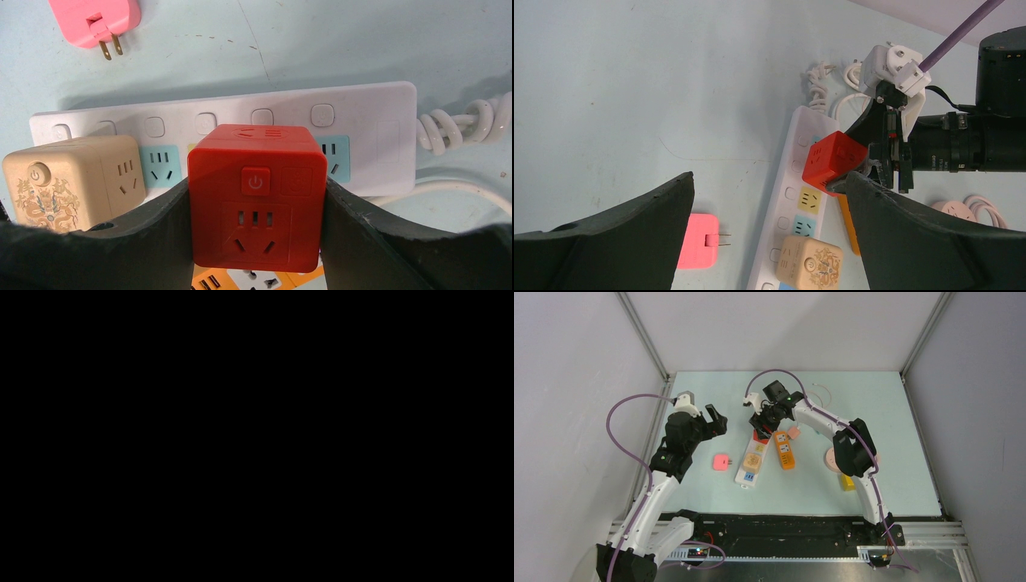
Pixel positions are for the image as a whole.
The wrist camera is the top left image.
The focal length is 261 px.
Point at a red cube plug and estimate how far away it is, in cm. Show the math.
Position in the image: (257, 193)
Edges: (189, 194), (323, 200)
Size in pixels = √((323 - 189)² + (200 - 194)²) = 134 px
Real size ≈ 5.7 cm
Distance from the camera = focal length · real size / size in pixels = 261 · 5.7 / 134 = 11.1 cm
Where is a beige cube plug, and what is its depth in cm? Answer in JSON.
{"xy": [72, 178], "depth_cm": 14.8}
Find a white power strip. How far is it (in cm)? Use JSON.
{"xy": [362, 108], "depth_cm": 17.4}
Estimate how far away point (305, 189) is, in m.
0.108
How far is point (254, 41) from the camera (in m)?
0.205
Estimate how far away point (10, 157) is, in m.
0.152
